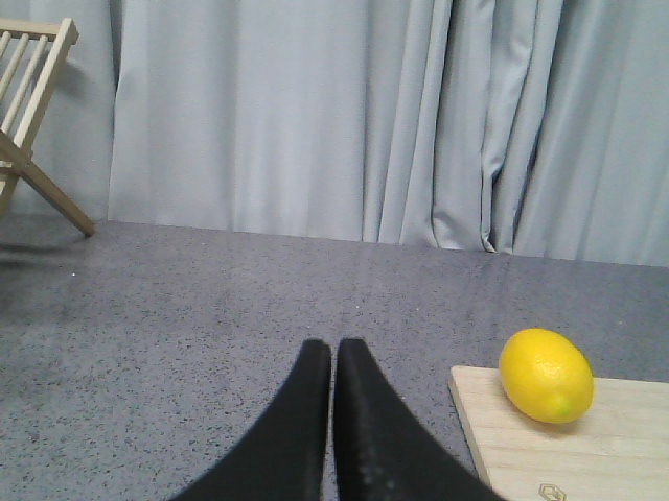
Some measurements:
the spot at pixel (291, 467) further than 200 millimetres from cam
No.

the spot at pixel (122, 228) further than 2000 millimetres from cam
No.

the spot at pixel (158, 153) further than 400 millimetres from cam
Yes.

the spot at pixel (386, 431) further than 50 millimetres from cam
Yes.

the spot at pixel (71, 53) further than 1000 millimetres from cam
No.

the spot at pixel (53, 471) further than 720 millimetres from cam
No.

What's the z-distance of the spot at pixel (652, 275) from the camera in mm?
782

